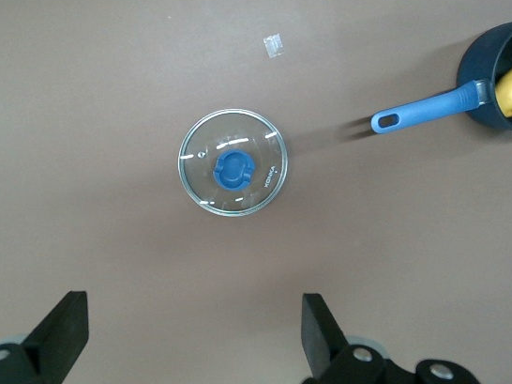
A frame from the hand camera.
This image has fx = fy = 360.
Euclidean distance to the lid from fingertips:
35.8 cm
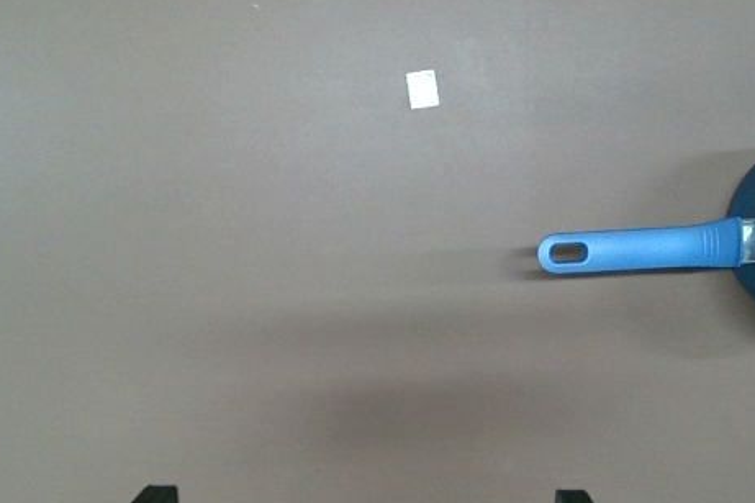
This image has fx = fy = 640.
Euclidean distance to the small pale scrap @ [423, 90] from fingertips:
43.7 cm
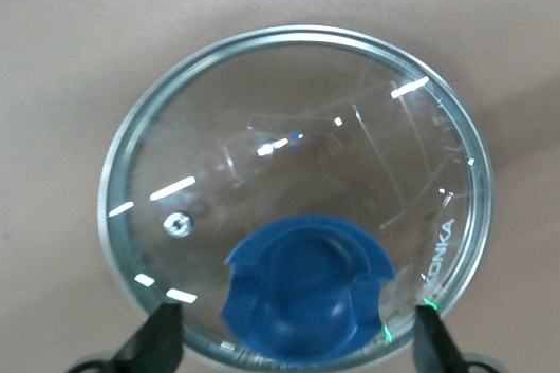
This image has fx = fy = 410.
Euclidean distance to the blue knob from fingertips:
4.1 cm
